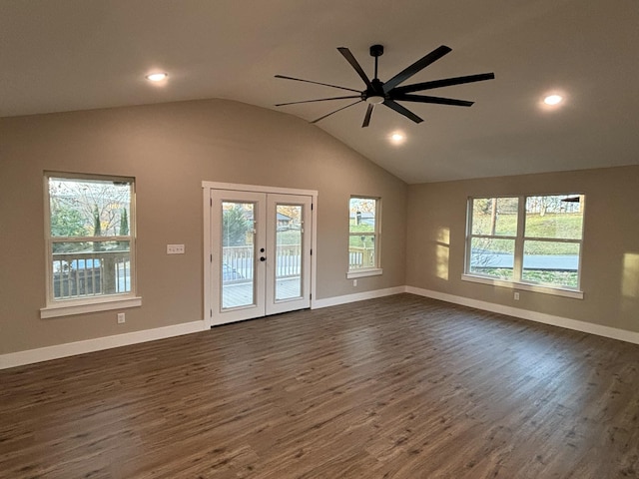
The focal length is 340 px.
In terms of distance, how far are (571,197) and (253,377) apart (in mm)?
5164

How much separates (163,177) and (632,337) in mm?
6476

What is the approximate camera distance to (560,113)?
3.81 m

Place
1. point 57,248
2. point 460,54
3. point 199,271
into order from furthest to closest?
point 199,271, point 57,248, point 460,54

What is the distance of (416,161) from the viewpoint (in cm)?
610

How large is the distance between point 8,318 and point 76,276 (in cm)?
69

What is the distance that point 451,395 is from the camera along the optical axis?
3.06 meters

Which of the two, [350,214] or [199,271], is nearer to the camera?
[199,271]

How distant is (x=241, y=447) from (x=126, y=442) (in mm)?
802

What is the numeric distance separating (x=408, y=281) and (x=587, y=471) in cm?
532

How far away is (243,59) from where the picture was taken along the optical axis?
3.12 meters

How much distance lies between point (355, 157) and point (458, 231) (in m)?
2.40

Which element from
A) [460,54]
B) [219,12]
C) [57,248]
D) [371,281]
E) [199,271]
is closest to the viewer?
[219,12]

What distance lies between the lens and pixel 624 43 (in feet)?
8.78

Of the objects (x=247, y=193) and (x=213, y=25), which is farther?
(x=247, y=193)

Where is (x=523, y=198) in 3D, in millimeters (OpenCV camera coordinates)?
(3351, -680, 5586)

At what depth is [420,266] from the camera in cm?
717

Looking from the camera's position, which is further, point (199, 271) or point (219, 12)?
point (199, 271)

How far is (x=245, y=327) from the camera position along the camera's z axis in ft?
16.0

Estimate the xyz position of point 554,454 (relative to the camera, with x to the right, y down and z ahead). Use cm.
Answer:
(158, 145, 229)

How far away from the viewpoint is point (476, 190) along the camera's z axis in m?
6.16

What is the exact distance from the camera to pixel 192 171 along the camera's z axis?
14.9 ft

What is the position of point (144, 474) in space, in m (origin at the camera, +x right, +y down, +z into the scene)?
(-1.06, 1.42, 2.05)
